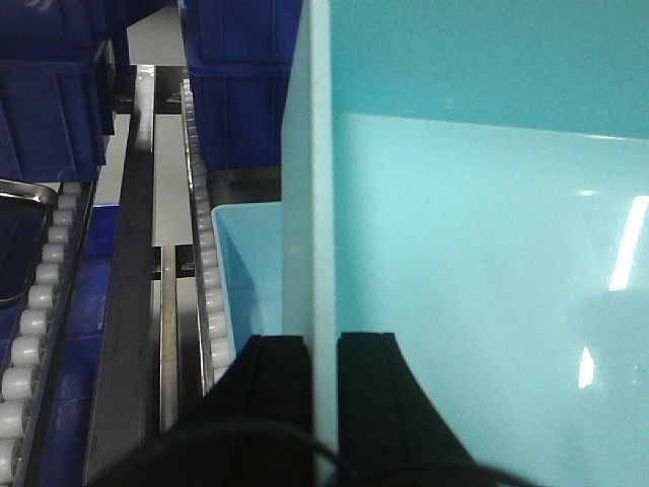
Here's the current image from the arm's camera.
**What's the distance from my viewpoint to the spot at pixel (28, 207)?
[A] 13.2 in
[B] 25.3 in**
B

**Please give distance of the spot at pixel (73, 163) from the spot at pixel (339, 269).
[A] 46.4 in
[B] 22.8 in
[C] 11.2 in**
B

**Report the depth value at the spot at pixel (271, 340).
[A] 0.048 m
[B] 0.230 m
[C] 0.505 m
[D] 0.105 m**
D

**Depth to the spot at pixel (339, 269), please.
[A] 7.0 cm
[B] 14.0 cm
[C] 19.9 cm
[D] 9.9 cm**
C

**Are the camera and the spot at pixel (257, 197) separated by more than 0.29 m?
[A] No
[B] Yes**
B

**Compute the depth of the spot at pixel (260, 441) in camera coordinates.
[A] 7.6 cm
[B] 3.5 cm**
A

